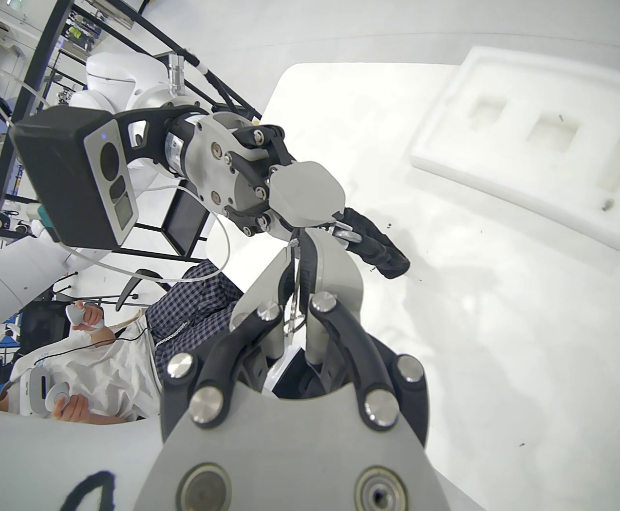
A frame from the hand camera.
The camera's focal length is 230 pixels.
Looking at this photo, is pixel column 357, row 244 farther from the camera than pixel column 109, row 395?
Nope.
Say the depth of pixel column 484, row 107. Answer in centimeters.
33 centimetres.
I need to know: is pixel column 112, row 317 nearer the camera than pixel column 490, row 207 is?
Nope.
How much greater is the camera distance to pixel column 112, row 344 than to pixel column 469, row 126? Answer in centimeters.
44 centimetres.
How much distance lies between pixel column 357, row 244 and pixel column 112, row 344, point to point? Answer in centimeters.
102 centimetres.
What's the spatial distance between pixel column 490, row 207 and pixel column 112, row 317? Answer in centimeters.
293 centimetres.
